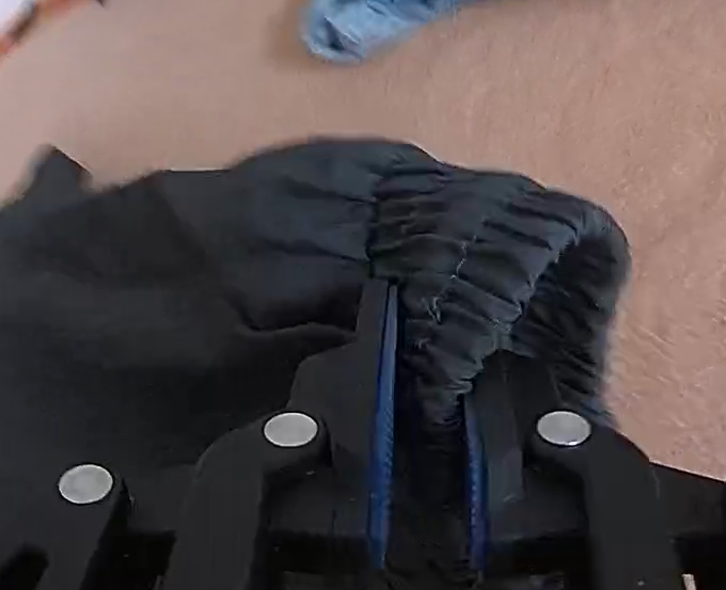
Operator: Find a gathered elastic waistband and give the pixel.
Robot: (475, 273)
Operator: Give me the range from the camera to pixel (471, 68). (in centimeters) Reply in plain English.
Robot: From where the picture was taken, pixel (471, 68) is about 26.1 centimeters away.
Operator: which one is more distant pixel (219, 109) or pixel (390, 429)
Reply in plain English.
Robot: Seen from the camera, of pixel (219, 109) and pixel (390, 429) the further one is pixel (219, 109).
